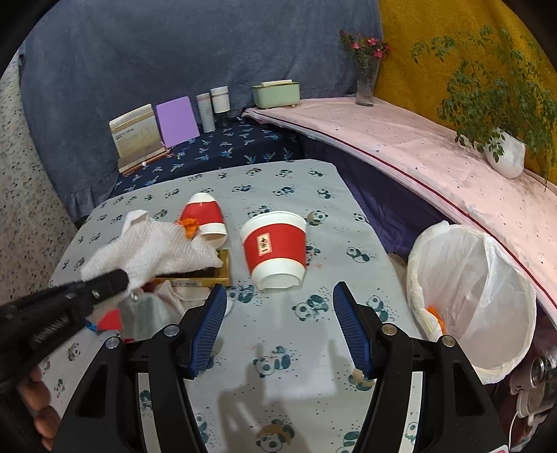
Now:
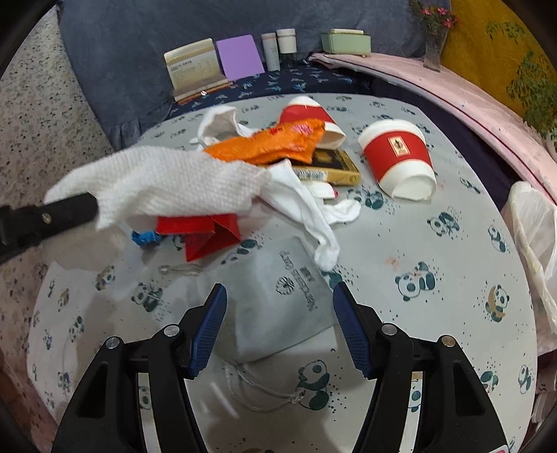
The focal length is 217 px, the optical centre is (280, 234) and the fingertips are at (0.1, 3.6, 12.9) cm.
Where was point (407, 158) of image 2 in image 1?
[268, 256]
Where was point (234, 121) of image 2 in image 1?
[148, 222]
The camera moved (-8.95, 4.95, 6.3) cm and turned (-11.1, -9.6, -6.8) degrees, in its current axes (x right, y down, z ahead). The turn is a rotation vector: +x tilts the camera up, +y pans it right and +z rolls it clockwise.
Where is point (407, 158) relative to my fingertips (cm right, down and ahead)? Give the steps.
Same point in image 1: (268, 256)
Lens distortion: too large to triangulate
Estimated depth ≈ 16.1 cm
Right of the camera ≈ 11.4 cm
Down from the camera ≈ -6.8 cm
From the fingertips = (right, down, depth) − fingertips = (11.4, -6.8, 16.1) − (0.1, 3.6, 12.9) = (11.3, -10.4, 3.2) cm
Between the fingers? no
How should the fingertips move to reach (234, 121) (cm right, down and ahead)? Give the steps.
Same point in image 1: (148, 222)
Lens distortion: too large to triangulate
Estimated depth ≈ 24.8 cm
Right of the camera ≈ -5.9 cm
Down from the camera ≈ -14.5 cm
From the fingertips = (right, down, depth) − fingertips = (-5.9, -14.5, 24.8) − (0.1, 3.6, 12.9) = (-6.0, -18.1, 11.9) cm
Between the fingers? no
